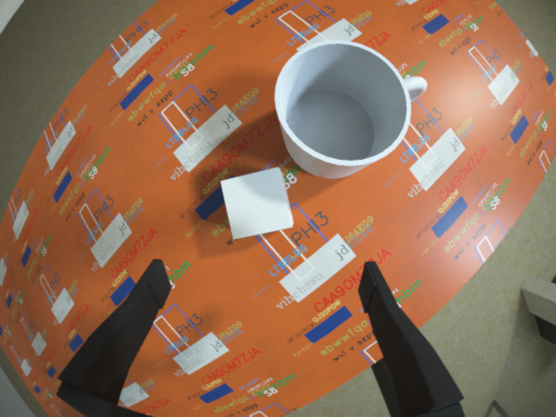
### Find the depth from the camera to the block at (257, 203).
18.7 cm

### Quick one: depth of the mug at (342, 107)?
21.9 cm

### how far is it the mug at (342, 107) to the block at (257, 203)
12.1 cm

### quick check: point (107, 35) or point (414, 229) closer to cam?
point (414, 229)

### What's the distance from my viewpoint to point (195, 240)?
23.8 cm

